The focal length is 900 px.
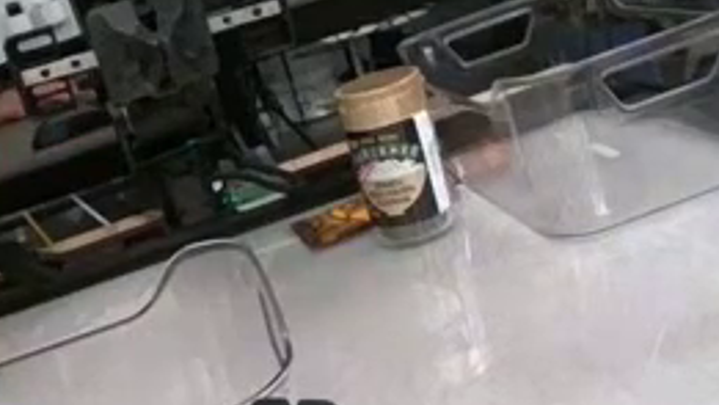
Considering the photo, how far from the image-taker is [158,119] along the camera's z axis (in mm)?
713

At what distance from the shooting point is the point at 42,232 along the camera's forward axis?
883 mm

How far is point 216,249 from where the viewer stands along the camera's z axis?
75.5 cm

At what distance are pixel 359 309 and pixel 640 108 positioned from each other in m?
0.201

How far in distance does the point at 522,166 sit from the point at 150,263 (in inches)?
13.97

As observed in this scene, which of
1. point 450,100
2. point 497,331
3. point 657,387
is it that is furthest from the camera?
point 450,100

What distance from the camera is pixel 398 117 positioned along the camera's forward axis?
0.609 meters

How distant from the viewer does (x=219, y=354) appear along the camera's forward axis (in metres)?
0.561

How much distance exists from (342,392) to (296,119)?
0.547 m

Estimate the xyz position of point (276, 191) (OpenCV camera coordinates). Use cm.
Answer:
(-7.6, -0.9, 79.9)

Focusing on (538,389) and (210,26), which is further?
(210,26)

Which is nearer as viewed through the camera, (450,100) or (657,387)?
(657,387)

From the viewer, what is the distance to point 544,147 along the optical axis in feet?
1.803

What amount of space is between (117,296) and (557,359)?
1.305ft

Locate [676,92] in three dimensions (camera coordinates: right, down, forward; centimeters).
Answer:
(17.9, -6.2, 56.4)

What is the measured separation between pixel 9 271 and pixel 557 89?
0.468 meters

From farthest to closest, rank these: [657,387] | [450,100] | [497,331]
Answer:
1. [450,100]
2. [497,331]
3. [657,387]

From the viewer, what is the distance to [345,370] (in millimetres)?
495

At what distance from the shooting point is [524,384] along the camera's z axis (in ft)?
1.428

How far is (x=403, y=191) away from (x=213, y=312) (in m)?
0.157

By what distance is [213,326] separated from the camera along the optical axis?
0.608 metres

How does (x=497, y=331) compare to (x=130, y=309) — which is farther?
(x=130, y=309)

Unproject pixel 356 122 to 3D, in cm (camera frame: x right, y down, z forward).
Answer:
(-0.5, -5.2, 61.5)
